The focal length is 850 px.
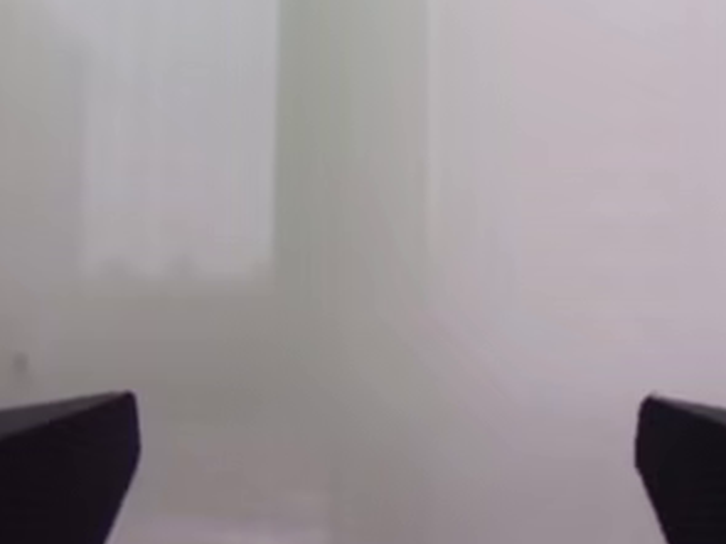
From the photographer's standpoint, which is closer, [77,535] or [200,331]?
[77,535]

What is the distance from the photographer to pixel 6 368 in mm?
730

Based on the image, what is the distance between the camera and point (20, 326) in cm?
72.9

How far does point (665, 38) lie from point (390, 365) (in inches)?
14.14

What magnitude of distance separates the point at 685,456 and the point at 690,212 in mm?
612

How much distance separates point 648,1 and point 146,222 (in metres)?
0.471

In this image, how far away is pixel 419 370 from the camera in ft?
2.248

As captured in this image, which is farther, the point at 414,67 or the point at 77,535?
the point at 414,67

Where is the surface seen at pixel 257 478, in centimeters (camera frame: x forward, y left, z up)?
(70.0, 8.9, -17.5)

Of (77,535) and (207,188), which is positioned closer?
(77,535)

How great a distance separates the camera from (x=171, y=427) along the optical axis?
2.328ft

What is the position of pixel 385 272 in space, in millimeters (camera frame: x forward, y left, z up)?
(690, -18, 0)

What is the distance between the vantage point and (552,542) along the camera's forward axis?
0.668 meters

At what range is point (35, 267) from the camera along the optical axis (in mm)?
728

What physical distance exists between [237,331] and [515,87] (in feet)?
1.006

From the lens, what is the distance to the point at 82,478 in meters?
0.093

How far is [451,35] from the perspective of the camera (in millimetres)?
687

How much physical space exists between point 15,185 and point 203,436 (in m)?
0.285

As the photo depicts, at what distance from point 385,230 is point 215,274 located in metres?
0.147

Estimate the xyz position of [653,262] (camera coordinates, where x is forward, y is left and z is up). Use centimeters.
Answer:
(66.4, -23.6, 0.6)

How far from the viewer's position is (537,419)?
67.3 cm
